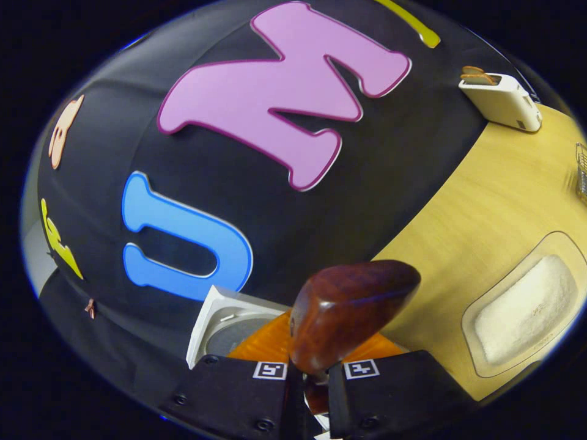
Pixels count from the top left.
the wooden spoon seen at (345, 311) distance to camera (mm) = 49
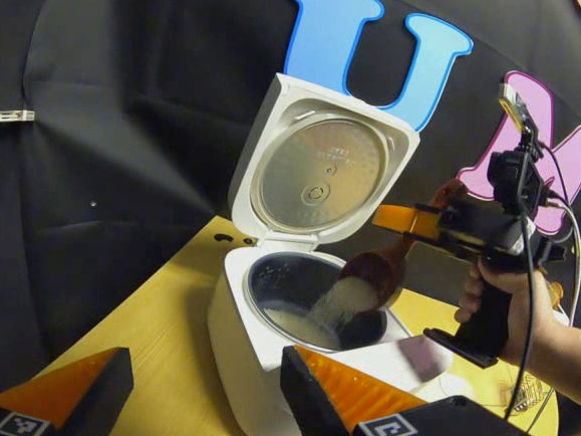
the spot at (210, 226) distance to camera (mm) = 765
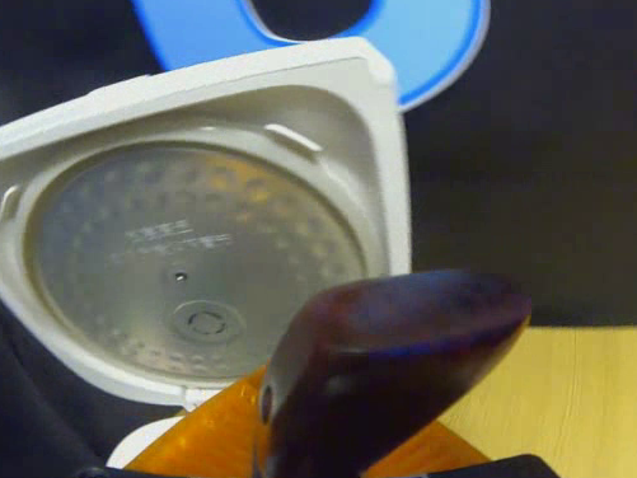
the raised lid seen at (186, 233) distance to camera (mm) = 173
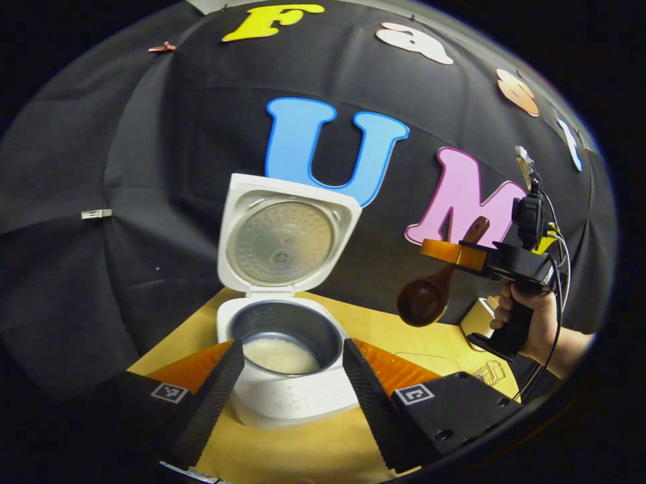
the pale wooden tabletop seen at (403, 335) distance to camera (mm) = 632
